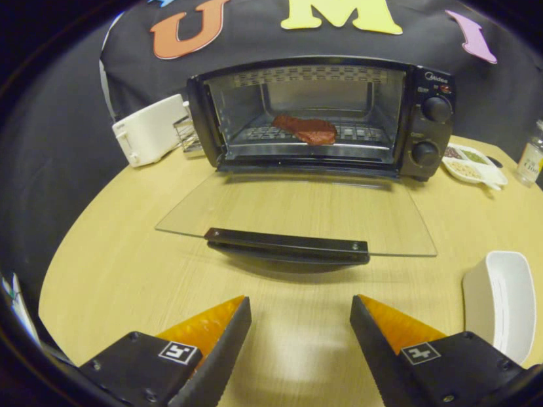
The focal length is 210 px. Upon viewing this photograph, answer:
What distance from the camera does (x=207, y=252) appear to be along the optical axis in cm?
22.4

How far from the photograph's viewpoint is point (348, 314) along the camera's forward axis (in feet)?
0.459

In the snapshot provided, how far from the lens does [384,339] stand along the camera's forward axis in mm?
71

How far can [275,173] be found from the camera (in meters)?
0.311

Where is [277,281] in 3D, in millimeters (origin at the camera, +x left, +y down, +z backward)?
(-4, 81, -181)

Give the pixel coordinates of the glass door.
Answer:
[298,209]

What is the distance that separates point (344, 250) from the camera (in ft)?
0.475

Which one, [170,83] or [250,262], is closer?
[250,262]

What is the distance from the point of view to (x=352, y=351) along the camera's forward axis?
111 millimetres

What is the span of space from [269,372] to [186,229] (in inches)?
8.47

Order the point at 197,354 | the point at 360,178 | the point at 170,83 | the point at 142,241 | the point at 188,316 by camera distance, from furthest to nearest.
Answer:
the point at 170,83 > the point at 360,178 > the point at 142,241 > the point at 188,316 > the point at 197,354

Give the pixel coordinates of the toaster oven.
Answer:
[324,117]

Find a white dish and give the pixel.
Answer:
(504,304)

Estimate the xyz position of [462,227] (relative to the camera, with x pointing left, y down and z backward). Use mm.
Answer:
(-240, 30, -183)

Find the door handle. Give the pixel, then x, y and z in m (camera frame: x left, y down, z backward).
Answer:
(287, 245), at (-0.012, 0.036, -0.159)

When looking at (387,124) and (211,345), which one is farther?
(387,124)

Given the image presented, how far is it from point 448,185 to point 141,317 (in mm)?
472

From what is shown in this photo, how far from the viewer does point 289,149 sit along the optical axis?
311 millimetres

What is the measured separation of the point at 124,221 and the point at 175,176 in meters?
0.148

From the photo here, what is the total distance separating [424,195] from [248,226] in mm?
250

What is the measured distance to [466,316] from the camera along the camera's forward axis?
0.316ft

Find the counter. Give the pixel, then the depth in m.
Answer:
(128, 267), 0.220 m
